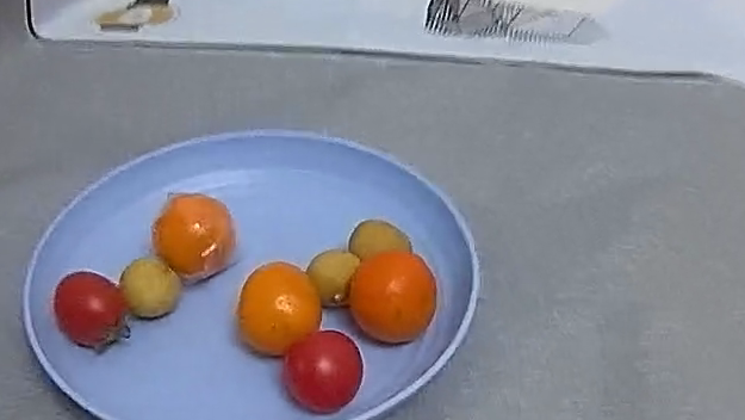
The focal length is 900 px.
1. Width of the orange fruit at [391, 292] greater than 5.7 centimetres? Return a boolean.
False
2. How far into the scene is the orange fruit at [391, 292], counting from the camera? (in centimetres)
About 36.1 centimetres.
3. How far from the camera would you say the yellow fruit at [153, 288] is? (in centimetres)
About 38.0 centimetres.
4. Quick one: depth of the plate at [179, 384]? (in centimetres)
About 36.3 centimetres.
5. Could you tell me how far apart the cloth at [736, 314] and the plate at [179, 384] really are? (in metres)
About 0.249 metres.
